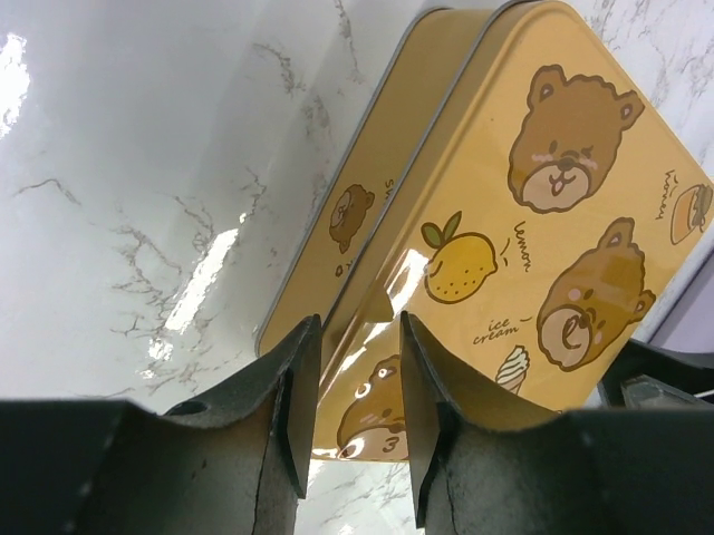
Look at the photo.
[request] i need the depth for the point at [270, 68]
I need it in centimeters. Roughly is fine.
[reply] 15cm
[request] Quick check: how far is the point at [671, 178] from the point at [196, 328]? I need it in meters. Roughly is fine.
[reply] 0.22m
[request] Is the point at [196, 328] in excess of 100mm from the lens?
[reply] Yes
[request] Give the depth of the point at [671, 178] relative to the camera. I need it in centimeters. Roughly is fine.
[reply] 19cm
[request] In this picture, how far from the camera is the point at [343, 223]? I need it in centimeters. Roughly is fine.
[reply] 17cm
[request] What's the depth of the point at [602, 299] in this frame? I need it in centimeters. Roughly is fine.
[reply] 21cm
